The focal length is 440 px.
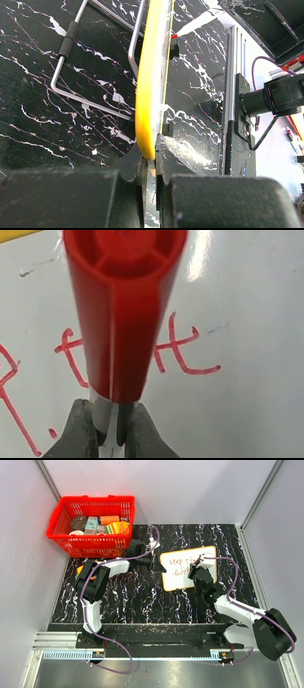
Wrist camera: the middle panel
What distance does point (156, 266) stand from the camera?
0.05 meters

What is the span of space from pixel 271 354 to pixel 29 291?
0.11 meters

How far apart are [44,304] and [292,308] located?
10.6cm

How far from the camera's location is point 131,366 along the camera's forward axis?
0.241 feet

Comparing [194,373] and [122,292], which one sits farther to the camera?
[194,373]

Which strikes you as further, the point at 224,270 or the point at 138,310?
the point at 224,270

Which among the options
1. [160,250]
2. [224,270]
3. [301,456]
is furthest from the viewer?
[301,456]

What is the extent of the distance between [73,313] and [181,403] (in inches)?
2.47

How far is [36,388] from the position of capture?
19.2cm

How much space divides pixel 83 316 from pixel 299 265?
148 mm

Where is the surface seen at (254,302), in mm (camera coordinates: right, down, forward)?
(44, -18, 192)

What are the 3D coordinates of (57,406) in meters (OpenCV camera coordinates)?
(-0.043, 0.028, 0.195)

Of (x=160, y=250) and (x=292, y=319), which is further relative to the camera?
(x=292, y=319)

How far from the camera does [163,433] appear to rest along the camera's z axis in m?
0.20

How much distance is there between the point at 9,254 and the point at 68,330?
1.55 inches

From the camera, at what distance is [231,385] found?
7.85 inches

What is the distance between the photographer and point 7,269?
0.586ft

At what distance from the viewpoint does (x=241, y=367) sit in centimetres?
19.8

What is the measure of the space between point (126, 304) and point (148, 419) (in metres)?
0.08

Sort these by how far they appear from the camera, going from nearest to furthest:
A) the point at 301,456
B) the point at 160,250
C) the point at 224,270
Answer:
the point at 160,250 < the point at 224,270 < the point at 301,456

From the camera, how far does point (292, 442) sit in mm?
209

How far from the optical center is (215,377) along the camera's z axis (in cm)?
19.8

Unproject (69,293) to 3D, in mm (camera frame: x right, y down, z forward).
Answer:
(-35, -21, 183)
